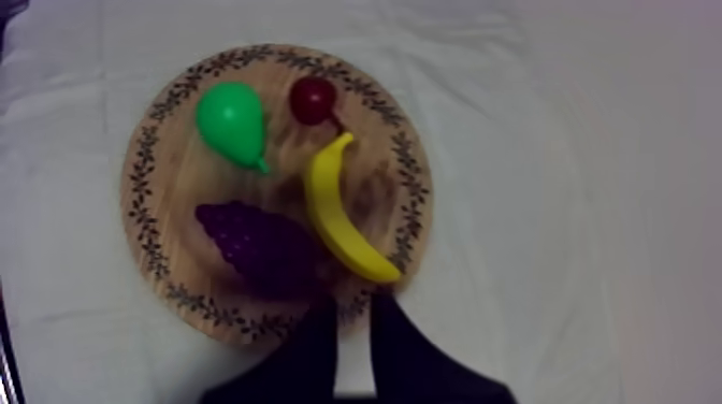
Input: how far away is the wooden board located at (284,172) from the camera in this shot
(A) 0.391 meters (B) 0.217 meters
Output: (A) 0.391 meters
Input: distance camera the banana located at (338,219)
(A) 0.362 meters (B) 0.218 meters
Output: (A) 0.362 meters
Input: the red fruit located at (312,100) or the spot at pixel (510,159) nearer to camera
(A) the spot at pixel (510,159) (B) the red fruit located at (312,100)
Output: (B) the red fruit located at (312,100)
